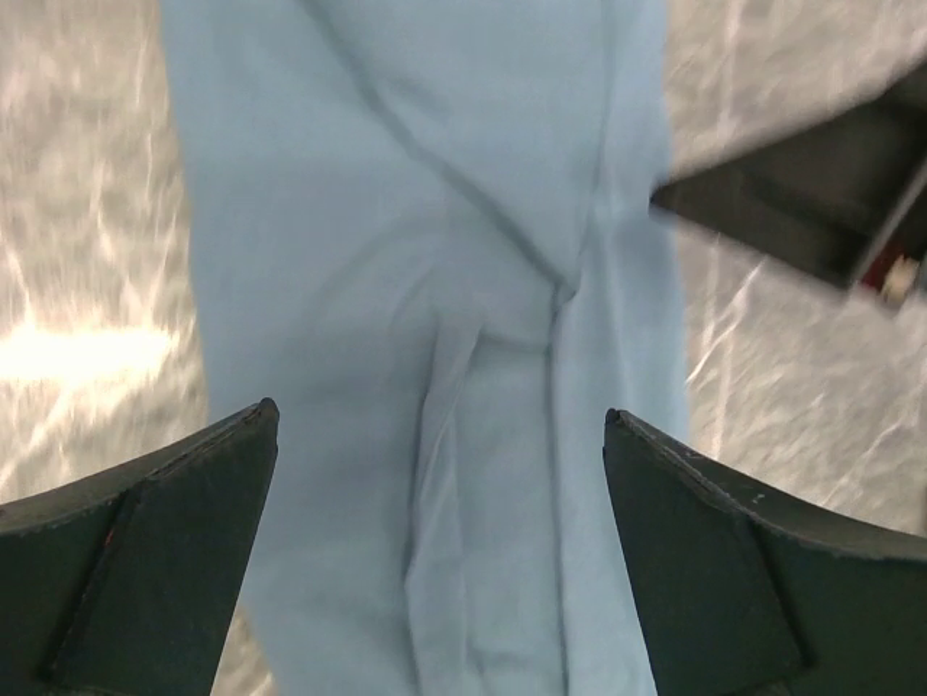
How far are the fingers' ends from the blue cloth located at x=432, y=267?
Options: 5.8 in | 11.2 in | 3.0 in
5.8 in
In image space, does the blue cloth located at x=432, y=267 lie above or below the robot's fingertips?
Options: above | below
above
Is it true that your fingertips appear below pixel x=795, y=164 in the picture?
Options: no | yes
yes
